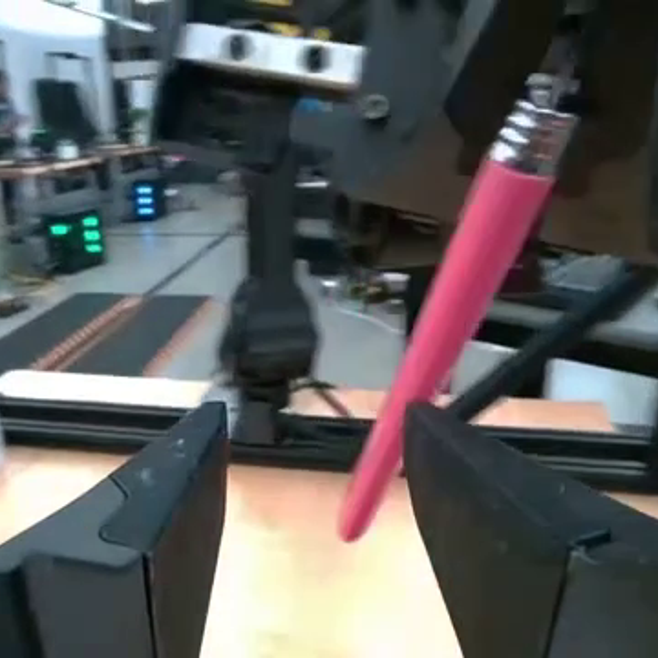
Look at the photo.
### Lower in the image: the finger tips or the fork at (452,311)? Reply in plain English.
In the image, the finger tips appear lower than the fork at (452,311).

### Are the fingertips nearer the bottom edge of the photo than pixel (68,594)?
No.

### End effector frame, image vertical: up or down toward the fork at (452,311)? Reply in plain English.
Go up to aim at the fork at (452,311).

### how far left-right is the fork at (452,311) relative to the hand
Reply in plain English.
Something like 25 millimeters to the right.

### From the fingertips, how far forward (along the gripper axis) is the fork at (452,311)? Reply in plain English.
Around 9 millimeters to go.

